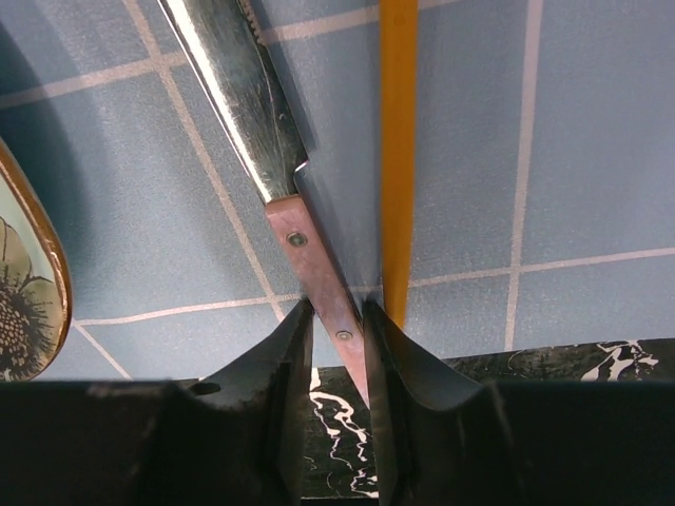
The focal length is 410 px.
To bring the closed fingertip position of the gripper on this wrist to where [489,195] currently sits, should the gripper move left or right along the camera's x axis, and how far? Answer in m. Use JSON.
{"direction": "right", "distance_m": 0.043}

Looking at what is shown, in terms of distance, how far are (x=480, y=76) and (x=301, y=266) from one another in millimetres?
70

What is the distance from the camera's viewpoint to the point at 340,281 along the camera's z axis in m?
0.130

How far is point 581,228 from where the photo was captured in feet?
0.398

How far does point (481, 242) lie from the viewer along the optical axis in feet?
0.415

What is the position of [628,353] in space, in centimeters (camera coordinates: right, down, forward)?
(11.4, 3.8, 16.3)

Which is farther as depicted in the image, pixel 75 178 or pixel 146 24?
pixel 75 178

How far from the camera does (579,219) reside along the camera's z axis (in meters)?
0.119

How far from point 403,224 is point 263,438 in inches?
2.82

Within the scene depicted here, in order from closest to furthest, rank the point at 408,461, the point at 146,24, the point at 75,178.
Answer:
the point at 408,461
the point at 146,24
the point at 75,178

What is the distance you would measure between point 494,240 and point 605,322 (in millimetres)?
62

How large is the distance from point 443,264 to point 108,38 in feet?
0.352

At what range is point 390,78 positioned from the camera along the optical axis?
0.090 meters

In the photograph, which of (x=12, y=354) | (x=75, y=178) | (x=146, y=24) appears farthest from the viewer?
(x=12, y=354)

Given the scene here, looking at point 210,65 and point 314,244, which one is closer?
point 210,65

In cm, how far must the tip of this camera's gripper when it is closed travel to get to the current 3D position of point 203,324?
5.3

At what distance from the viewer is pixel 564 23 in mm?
86

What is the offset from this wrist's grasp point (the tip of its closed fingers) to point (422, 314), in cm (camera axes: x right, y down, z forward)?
(3.1, 0.1, 0.1)

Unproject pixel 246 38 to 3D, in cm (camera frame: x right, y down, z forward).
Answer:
(-2.0, -4.6, 8.7)

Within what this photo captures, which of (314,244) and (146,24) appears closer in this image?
(146,24)

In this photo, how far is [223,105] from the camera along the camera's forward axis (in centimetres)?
9.7

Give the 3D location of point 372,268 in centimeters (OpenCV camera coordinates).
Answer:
(1.0, 0.3, 13.4)

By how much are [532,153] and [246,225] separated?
82 mm

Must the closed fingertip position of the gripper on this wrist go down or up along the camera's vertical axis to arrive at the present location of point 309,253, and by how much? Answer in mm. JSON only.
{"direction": "up", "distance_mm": 21}

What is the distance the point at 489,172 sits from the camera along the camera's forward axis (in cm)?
11.0

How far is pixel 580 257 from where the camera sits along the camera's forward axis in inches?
5.07

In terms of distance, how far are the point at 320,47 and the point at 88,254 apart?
0.102 meters
